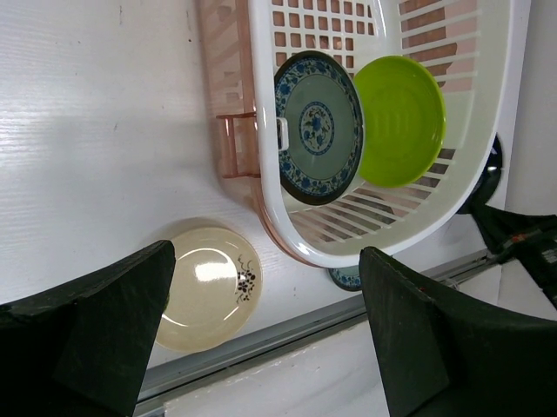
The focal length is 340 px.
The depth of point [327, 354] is 21.4 inches.
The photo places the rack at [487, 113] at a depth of 15.6 inches.
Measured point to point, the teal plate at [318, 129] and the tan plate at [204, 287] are 8.9 inches apart.
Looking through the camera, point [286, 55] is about 15.9 inches away.
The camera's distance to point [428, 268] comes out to 26.2 inches.
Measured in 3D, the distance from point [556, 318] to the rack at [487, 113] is 24.5 inches.
